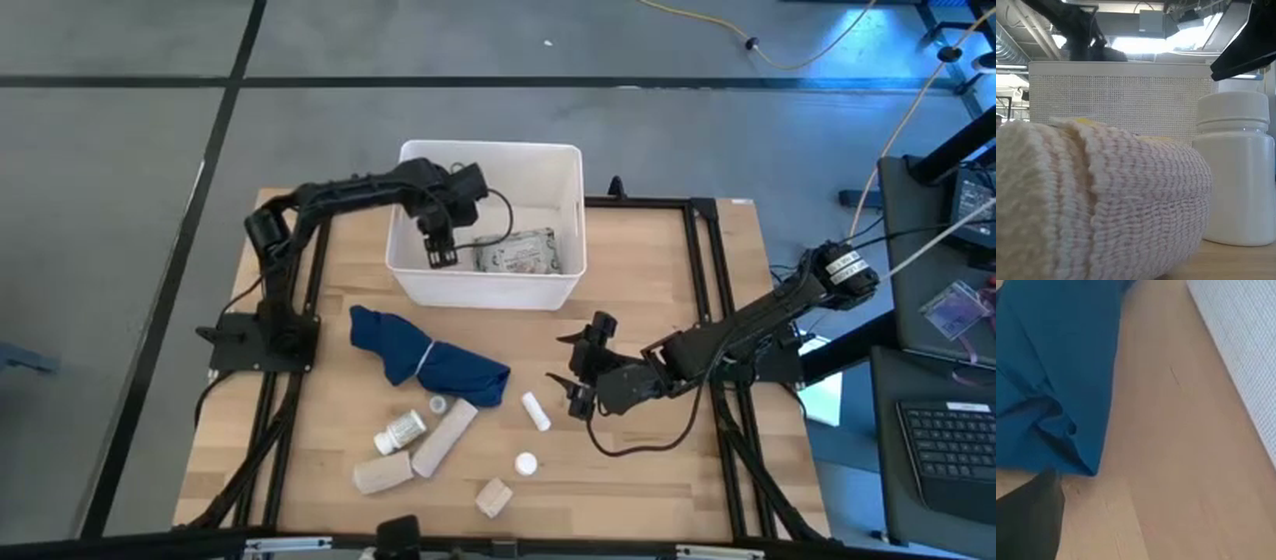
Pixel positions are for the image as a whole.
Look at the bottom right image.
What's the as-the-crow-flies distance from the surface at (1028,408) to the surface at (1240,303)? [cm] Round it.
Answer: 19
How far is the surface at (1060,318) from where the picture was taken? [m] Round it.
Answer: 0.25
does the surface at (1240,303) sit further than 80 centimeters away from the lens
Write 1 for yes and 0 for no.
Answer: 0
